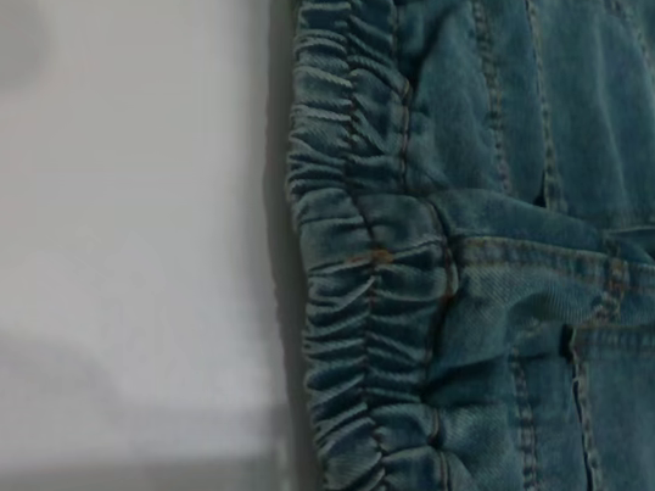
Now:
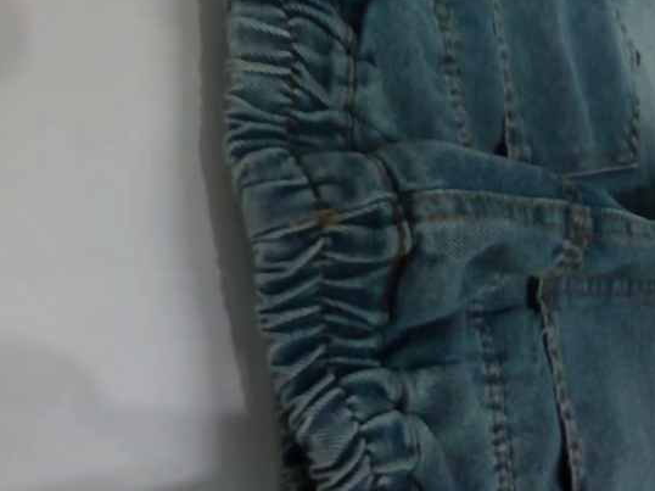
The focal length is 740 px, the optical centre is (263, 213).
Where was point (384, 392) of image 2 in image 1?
[418, 427]
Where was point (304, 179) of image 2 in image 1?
[360, 219]
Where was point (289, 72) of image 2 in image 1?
[349, 119]
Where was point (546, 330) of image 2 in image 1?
[576, 379]
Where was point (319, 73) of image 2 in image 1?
[377, 121]
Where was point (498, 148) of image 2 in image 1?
[537, 201]
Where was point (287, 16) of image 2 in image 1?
[350, 67]
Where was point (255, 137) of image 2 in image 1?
[314, 177]
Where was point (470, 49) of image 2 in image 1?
[514, 106]
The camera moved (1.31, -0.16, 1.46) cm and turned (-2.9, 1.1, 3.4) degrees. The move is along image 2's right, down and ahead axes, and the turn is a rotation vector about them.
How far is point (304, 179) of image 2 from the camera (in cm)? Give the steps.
In image 1: (360, 219)
Lens distortion: small
With the camera's turn undone = (360, 219) rotated by (2.9, -1.1, -3.4) degrees = (345, 176)
Shift in x = 345 − 304 = 41 px
Pixels from centre = 345 − 263 = 82 px
Depth = (focal length × move right − pixels from centre × move ahead) ÷ shift = (740 × 1.31 − 82 × 1.46) ÷ 41 = (969.4 − 119.72) ÷ 41 = 849.68 ÷ 41 = 20.7 cm
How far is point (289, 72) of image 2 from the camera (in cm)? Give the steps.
In image 1: (349, 119)
Lens distortion: small
With the camera's turn undone = (349, 119) rotated by (2.9, -1.1, -3.4) degrees = (328, 76)
Shift in x = 328 − 289 = 39 px
Pixels from centre = 328 − 263 = 65 px
Depth = (focal length × move right − pixels from centre × move ahead) ÷ shift = (740 × 1.31 − 65 × 1.46) ÷ 39 = (969.4 − 94.9) ÷ 39 = 874.5 ÷ 39 = 22.4 cm
